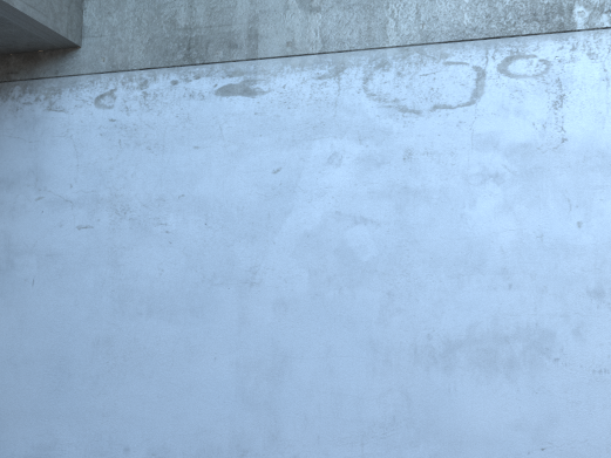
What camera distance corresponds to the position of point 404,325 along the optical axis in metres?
3.82

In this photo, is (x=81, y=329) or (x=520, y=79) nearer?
(x=520, y=79)

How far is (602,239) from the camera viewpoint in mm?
3661

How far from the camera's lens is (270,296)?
3987mm

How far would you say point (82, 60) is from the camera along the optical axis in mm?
4383

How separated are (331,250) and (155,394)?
0.91 metres

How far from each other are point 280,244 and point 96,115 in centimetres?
100

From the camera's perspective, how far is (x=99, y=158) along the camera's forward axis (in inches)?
169

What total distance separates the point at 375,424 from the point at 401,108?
1.17m

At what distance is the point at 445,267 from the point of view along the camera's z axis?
12.5ft

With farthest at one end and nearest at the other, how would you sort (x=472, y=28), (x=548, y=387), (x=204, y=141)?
(x=204, y=141) → (x=472, y=28) → (x=548, y=387)

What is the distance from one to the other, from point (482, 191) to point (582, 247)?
15.5 inches

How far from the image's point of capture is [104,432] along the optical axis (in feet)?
13.5

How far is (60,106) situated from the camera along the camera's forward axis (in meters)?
4.38

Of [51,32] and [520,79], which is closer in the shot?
[520,79]

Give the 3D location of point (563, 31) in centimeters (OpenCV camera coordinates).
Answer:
(91, -70, 380)

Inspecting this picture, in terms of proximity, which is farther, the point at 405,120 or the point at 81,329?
the point at 81,329

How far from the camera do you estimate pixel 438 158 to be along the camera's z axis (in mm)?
3868

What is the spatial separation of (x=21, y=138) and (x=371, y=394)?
6.13 ft

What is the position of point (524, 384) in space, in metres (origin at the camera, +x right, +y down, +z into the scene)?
(0.75, 0.54, 3.67)

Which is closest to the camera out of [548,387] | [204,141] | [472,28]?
[548,387]

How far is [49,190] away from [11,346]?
681 millimetres

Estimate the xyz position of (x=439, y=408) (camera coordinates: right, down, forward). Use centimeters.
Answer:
(47, 64, 374)
